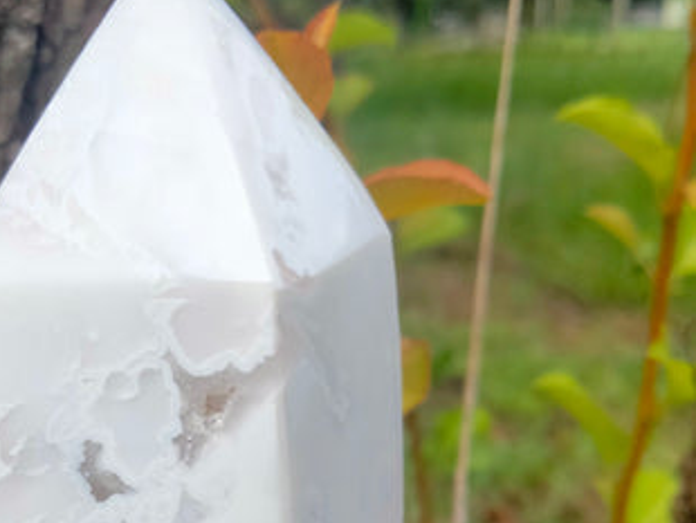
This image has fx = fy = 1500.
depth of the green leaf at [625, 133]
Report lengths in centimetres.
40.4 centimetres
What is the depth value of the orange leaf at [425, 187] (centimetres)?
37.5 centimetres
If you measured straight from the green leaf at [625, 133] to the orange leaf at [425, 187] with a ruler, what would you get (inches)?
2.7 inches
